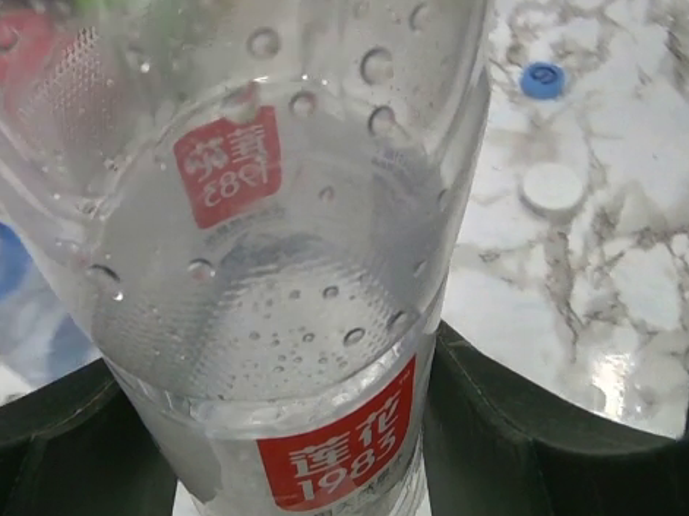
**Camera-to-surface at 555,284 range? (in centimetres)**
approximately 35 centimetres

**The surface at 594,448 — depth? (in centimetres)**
approximately 6 centimetres

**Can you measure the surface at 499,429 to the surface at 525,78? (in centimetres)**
approximately 41 centimetres

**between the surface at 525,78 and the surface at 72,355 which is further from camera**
the surface at 525,78

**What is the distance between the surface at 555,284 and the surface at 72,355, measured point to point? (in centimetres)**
approximately 27 centimetres

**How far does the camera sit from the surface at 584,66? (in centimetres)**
approximately 44 centimetres

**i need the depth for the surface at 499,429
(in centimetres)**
approximately 8 centimetres

